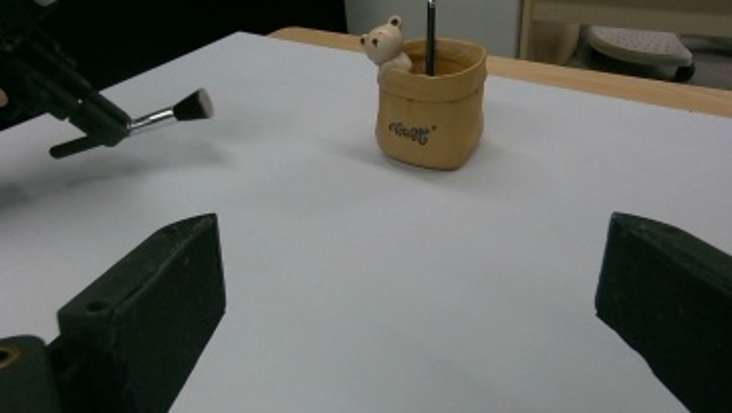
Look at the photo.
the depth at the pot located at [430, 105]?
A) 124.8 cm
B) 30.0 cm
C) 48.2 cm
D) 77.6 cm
B) 30.0 cm
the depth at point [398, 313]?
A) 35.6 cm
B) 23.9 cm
B) 23.9 cm
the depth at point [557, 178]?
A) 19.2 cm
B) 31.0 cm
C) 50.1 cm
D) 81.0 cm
B) 31.0 cm
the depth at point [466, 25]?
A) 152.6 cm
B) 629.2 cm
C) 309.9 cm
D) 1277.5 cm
A) 152.6 cm
